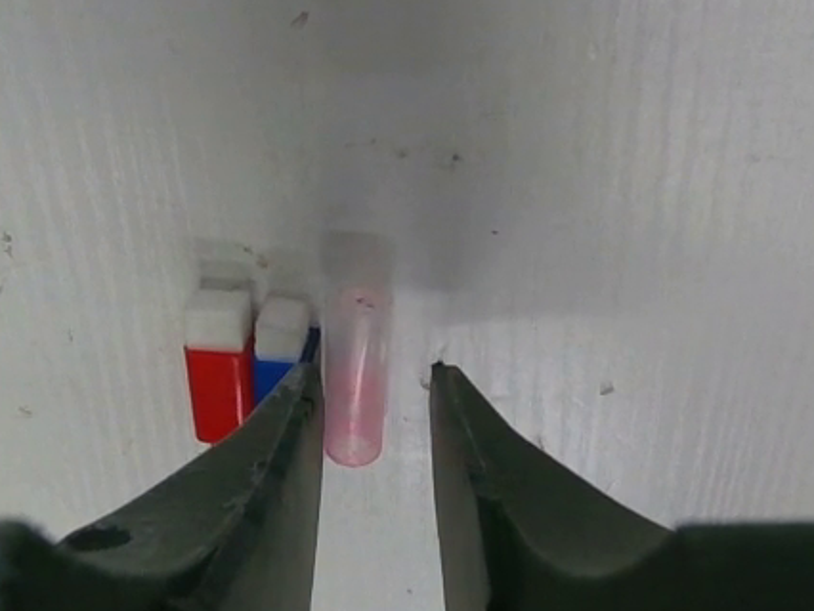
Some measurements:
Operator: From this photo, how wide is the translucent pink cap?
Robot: 1.3 centimetres.
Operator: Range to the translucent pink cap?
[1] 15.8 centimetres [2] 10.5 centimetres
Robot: [1] 15.8 centimetres
